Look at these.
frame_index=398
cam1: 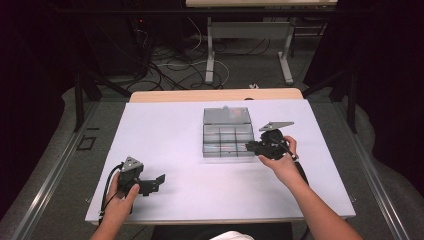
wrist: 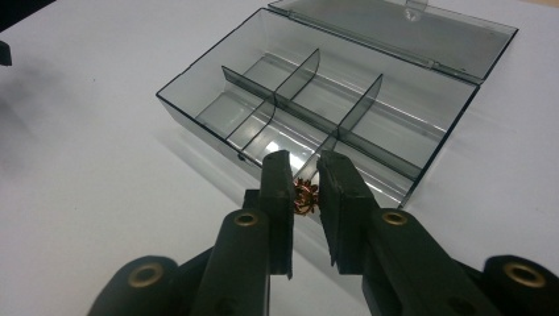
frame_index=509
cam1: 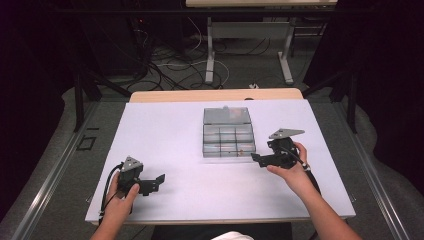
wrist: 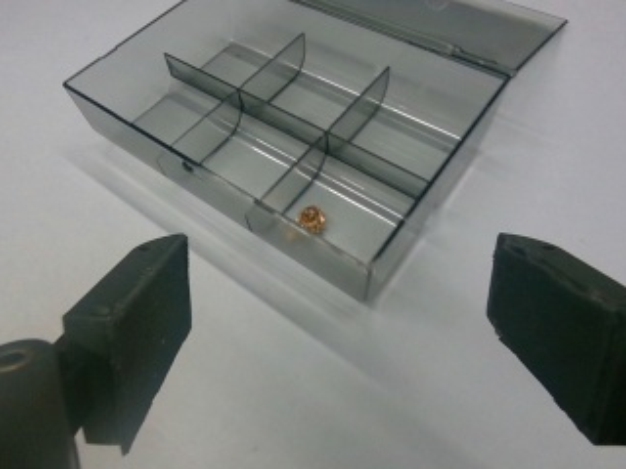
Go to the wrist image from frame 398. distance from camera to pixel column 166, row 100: 0.206m
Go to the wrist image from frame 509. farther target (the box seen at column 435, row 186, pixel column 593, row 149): pixel column 593, row 149
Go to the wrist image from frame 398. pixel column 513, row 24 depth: 0.257m
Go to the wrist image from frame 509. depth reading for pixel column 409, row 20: 0.297m
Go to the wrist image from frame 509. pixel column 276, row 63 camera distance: 0.246m
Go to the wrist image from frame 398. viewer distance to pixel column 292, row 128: 0.229m
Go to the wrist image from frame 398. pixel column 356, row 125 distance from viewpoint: 0.223m
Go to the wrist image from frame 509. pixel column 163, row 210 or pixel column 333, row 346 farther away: pixel column 163, row 210
